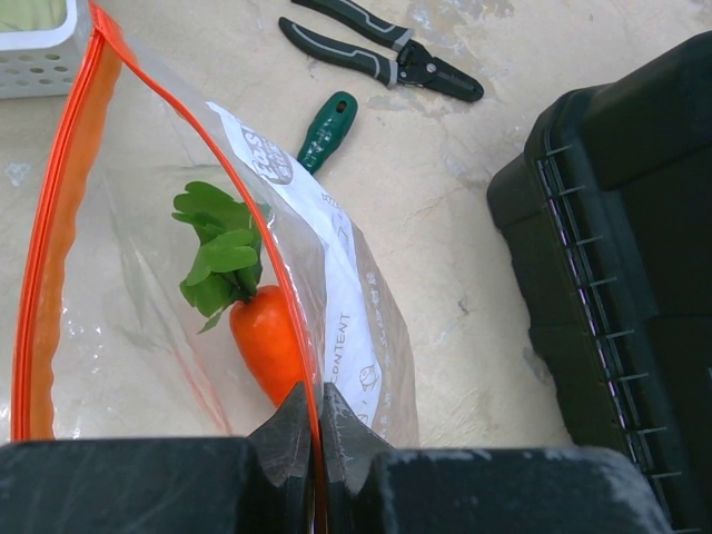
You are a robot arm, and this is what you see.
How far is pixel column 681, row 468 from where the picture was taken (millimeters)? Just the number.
270
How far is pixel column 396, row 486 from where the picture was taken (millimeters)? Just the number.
32
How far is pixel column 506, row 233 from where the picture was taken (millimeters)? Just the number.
392
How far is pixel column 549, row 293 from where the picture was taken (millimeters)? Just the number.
350
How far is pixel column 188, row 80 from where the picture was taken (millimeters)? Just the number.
362
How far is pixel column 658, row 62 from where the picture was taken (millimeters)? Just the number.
246
